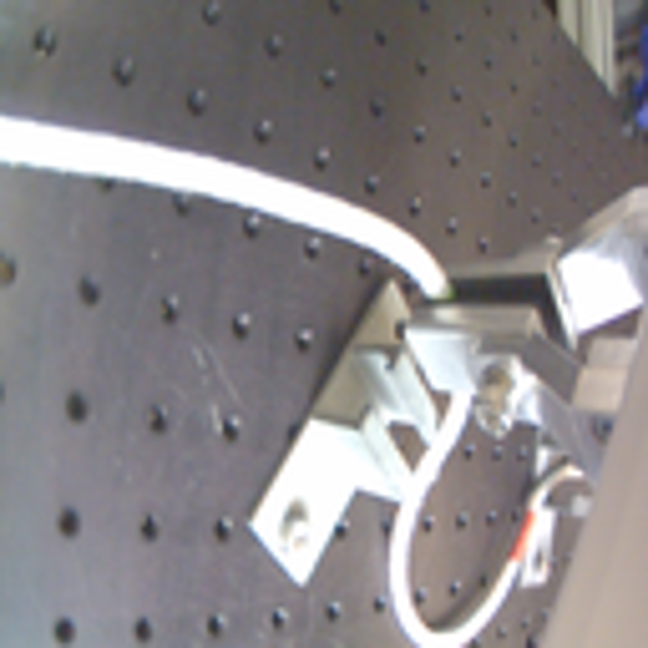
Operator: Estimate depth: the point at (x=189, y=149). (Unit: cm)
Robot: Somewhere near 15.6 cm.
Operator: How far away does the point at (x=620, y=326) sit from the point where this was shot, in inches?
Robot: Close to 14.0 in.
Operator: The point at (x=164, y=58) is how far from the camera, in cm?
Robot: I'd say 15.1 cm.
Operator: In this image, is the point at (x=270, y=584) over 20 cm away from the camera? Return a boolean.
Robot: false
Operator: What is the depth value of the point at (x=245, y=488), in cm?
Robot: Its depth is about 16.6 cm.
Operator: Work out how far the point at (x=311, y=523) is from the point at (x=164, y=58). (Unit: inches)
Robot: 4.8 in or so.
